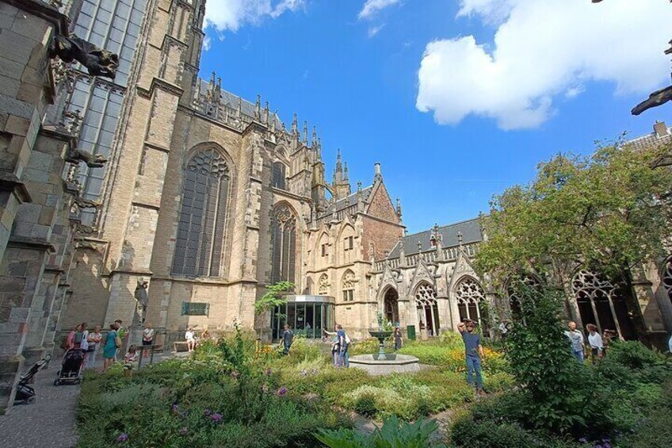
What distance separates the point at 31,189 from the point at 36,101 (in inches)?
86.4

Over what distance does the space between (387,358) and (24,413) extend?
9.65 meters

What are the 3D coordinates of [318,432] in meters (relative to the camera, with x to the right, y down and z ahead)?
(-0.25, 2.87, 4.12)

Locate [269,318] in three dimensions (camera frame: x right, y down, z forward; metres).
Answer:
(-4.61, 6.58, 20.86)

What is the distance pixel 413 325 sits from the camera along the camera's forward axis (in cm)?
2141

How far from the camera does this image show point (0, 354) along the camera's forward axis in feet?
16.6

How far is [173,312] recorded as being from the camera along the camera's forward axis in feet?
59.3

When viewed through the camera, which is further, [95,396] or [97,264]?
[97,264]

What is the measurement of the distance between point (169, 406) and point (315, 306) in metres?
20.0

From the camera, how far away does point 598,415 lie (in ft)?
14.0

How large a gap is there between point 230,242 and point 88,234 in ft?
26.1

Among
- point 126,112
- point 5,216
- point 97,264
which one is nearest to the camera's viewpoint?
point 5,216

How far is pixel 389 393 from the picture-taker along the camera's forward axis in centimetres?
698

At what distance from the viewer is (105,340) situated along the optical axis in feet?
49.3

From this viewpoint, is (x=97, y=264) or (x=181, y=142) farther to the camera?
(x=181, y=142)

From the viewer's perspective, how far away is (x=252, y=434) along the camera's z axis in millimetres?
4016

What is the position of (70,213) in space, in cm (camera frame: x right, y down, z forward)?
(-1121, -43, 1261)

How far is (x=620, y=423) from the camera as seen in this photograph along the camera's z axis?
4.32 meters

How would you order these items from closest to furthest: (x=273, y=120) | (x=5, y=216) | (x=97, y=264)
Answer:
(x=5, y=216) → (x=97, y=264) → (x=273, y=120)

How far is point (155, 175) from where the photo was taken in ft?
58.0

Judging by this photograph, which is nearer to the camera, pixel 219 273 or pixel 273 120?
pixel 219 273

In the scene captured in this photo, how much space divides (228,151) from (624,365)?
78.9 feet

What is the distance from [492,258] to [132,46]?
2917 cm
